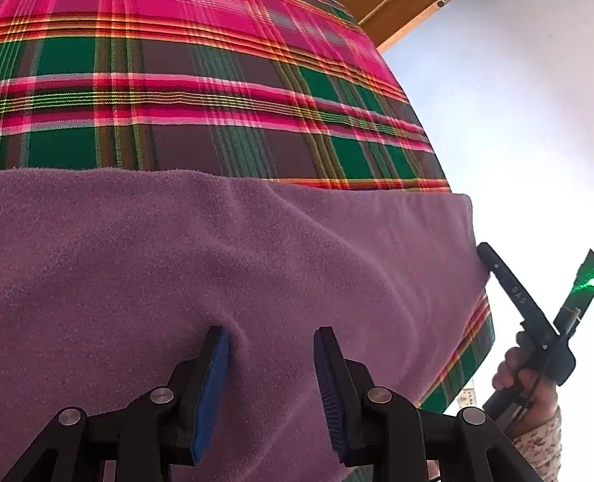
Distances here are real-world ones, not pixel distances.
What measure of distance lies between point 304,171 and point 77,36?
171 mm

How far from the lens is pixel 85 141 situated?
0.116 metres

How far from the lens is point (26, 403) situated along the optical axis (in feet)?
0.211

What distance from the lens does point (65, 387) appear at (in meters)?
0.076

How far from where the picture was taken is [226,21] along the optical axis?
210 mm

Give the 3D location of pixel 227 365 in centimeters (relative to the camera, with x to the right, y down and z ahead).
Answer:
(-2.7, 4.9, 11.5)

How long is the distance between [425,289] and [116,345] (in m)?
0.200

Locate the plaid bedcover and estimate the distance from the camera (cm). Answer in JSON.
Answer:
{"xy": [133, 71], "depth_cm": 14.3}

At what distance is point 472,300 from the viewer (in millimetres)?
265

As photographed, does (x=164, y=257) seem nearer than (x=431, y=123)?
Yes

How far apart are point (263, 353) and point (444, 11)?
1.354 meters

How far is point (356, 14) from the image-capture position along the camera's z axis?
36.78 inches

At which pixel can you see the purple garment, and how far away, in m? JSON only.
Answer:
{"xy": [184, 270], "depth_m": 0.116}

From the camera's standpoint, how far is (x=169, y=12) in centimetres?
17.6

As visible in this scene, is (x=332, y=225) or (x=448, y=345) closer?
(x=332, y=225)

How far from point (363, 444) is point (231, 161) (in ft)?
0.474

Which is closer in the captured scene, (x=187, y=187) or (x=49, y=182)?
(x=49, y=182)

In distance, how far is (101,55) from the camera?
0.435 ft

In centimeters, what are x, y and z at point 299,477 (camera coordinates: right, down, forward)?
(0.3, 10.4, 11.1)
